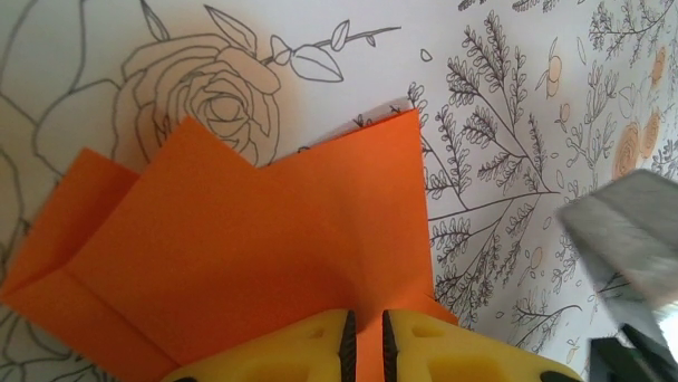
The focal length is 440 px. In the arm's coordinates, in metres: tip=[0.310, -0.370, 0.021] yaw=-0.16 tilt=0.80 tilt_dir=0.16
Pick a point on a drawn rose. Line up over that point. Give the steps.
Drawn rose: pixel (213, 89)
Spot straight below the gripper: (360, 322)
Gap right in the picture ~ -0.029 m
Gap up in the picture ~ 0.051 m
Picture right, in the arm's axes = (cos(yaw), sin(yaw)) = (cos(-0.16), sin(-0.16)) = (0.987, -0.159)
Picture up, in the arm's axes = (-sin(yaw), cos(yaw)) = (0.159, 0.987)
Move = gap right * picture right + gap up * picture up = -0.029 * (0.987, -0.159) + 0.051 * (0.159, 0.987) = (-0.021, 0.055) m
New position = tip + move = (0.310, -0.370) + (-0.021, 0.055) = (0.289, -0.315) m
Distance to move = sqrt((-0.021)**2 + 0.055**2) = 0.059 m
Lined up already (within 0.02 m)? 0.059 >= 0.02, so no
